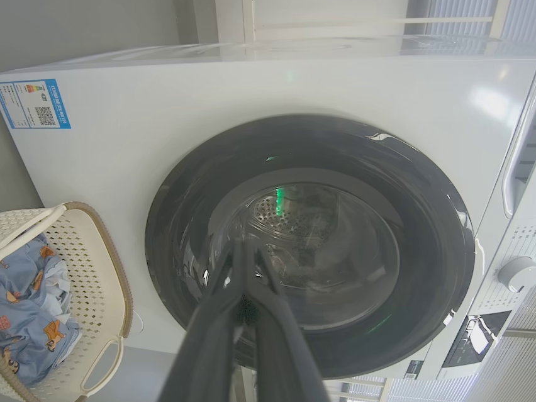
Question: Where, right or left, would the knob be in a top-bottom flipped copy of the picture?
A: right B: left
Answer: A

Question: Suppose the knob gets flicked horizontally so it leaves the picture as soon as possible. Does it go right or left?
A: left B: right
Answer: B

